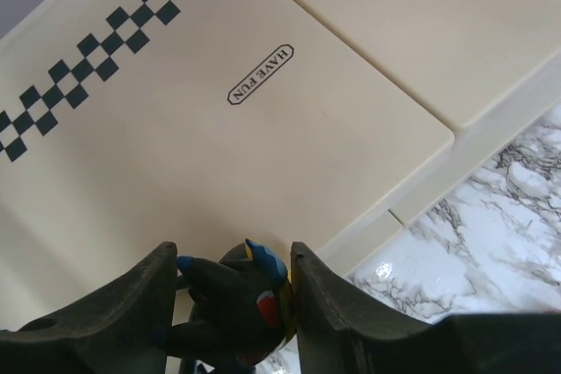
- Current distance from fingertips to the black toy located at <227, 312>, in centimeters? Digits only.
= 3.3
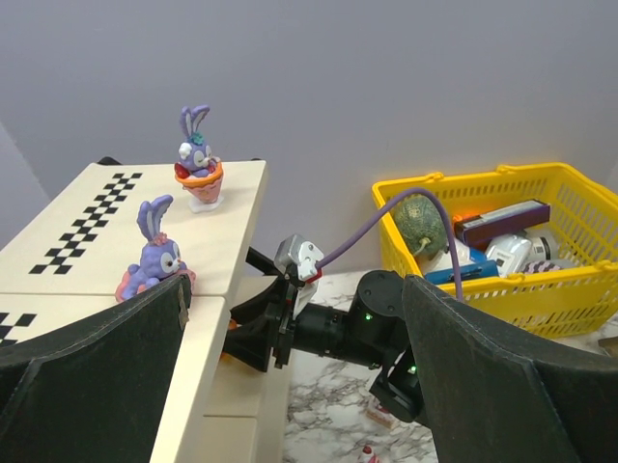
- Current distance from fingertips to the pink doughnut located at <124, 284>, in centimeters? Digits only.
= 21.3
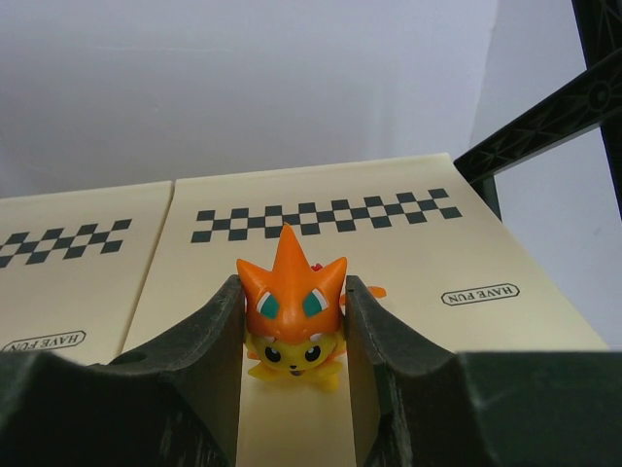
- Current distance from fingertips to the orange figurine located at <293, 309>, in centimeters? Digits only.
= 2.5
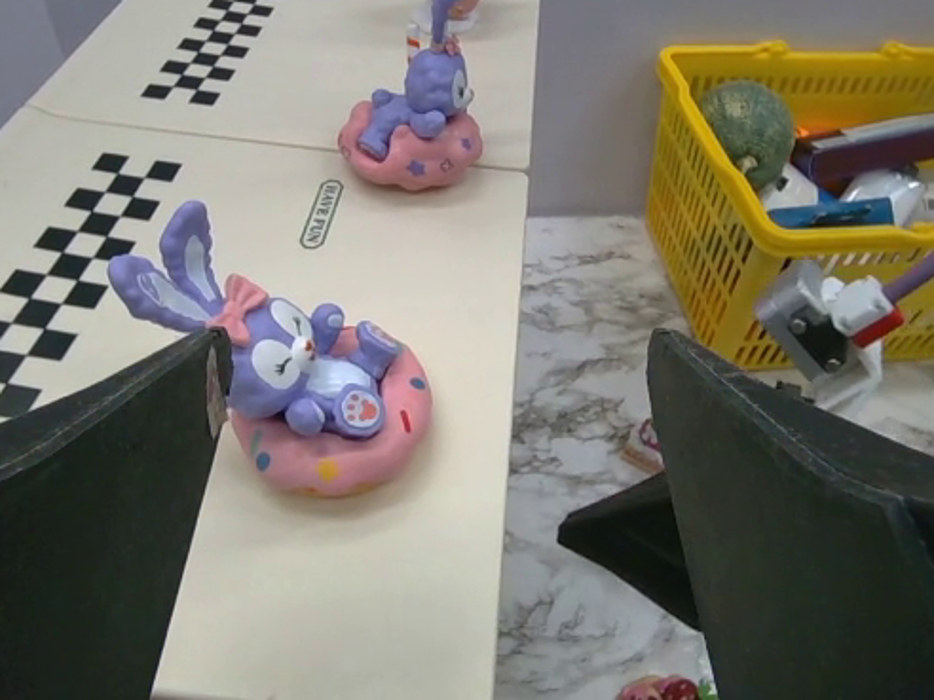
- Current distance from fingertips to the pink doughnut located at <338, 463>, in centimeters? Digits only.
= 9.0
